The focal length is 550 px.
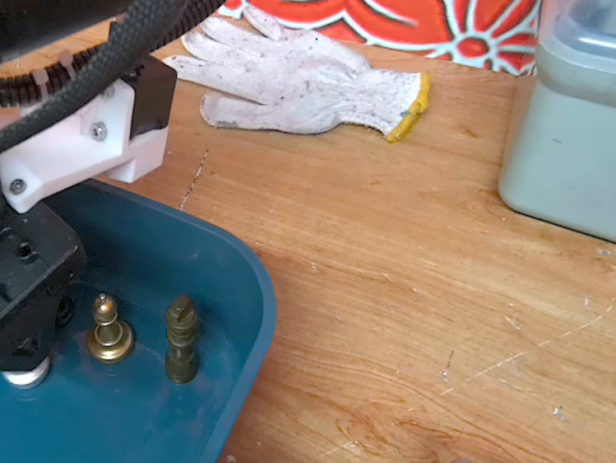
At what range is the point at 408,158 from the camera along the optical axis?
437 millimetres

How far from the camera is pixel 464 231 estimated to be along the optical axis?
0.394 metres

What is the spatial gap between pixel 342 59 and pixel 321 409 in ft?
0.991

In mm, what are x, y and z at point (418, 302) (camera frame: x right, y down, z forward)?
(58, 38, 348)

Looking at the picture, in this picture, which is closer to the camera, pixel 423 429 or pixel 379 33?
pixel 423 429

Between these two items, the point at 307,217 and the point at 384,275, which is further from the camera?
the point at 307,217

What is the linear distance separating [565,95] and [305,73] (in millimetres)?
203

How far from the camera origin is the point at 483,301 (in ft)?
1.168

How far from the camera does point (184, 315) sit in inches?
9.92

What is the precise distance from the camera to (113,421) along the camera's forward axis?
0.862ft

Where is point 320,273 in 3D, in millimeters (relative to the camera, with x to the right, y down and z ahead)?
(4, 24, 352)

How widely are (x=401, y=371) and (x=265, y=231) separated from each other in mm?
115

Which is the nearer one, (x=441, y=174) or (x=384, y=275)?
(x=384, y=275)

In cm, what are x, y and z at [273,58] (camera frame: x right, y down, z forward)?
(-3.5, -14.1, 49.9)

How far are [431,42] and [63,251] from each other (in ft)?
1.505

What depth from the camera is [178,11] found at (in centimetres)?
12.1

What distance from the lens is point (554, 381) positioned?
327 millimetres

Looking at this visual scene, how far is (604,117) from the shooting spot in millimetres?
335

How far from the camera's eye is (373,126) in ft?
1.464

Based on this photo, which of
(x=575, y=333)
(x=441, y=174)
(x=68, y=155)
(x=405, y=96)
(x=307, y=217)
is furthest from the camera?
(x=405, y=96)

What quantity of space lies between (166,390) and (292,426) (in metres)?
0.065

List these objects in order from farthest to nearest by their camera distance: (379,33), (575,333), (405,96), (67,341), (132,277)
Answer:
(379,33) > (405,96) > (575,333) > (132,277) > (67,341)

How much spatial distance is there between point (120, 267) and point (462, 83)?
1.097 feet
